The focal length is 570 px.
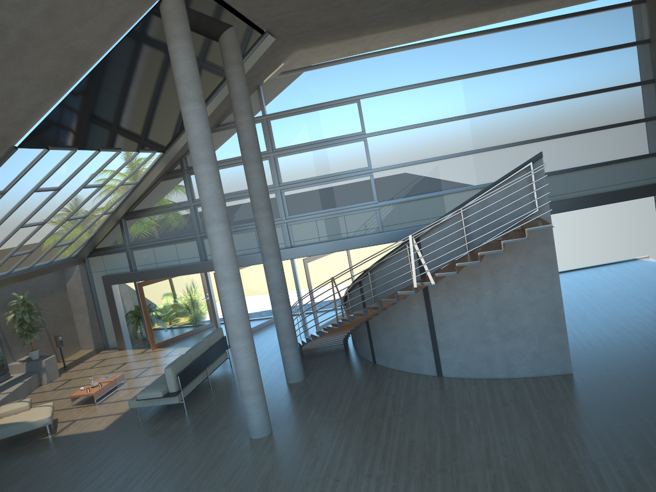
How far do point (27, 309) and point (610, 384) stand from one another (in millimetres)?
13640

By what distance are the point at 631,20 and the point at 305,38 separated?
26.2 feet

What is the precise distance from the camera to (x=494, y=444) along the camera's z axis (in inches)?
295

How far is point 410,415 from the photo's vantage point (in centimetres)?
885

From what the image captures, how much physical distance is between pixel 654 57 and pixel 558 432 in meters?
10.6

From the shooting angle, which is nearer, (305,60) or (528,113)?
(528,113)

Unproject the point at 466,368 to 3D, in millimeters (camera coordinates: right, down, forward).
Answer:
(2408, 2130, 9864)

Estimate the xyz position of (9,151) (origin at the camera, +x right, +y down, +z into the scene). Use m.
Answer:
(-5.09, -1.51, 9.07)

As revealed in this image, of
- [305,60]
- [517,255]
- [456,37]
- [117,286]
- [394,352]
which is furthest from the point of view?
[117,286]

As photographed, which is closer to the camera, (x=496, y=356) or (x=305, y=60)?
(x=496, y=356)

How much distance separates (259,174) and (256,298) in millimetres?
6231

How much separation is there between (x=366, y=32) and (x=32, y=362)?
11.9 m

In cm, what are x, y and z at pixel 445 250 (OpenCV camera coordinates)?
(200, 8, 965)

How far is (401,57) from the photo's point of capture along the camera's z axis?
1411cm

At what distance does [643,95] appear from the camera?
14.0 metres

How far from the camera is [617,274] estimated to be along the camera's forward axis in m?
15.0

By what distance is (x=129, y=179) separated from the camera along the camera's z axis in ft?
45.7

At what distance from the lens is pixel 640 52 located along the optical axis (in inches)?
550

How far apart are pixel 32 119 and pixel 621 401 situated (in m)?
9.68

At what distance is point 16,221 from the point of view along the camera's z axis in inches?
456

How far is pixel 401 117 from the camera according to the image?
1426 cm

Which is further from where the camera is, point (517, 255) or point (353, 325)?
point (353, 325)

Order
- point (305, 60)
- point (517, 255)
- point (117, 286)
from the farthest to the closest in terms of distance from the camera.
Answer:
point (117, 286), point (305, 60), point (517, 255)
